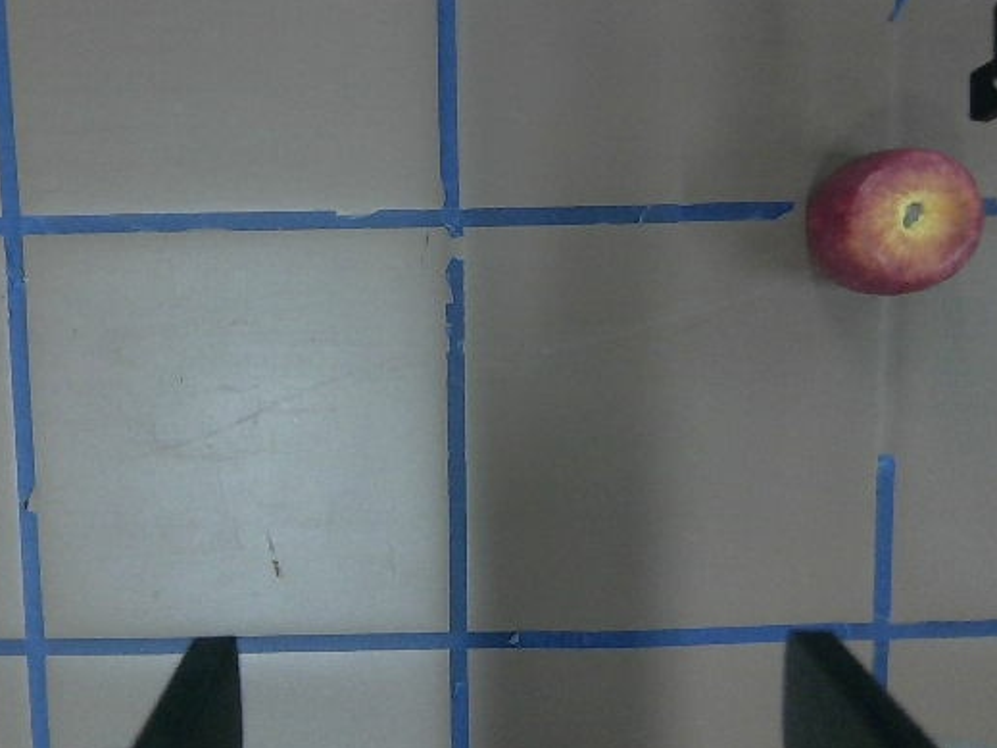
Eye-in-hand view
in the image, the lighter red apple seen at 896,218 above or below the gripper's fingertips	above
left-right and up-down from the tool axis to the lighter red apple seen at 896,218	right by 20.3 centimetres / up by 8.1 centimetres
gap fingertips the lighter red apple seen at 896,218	35.1 centimetres
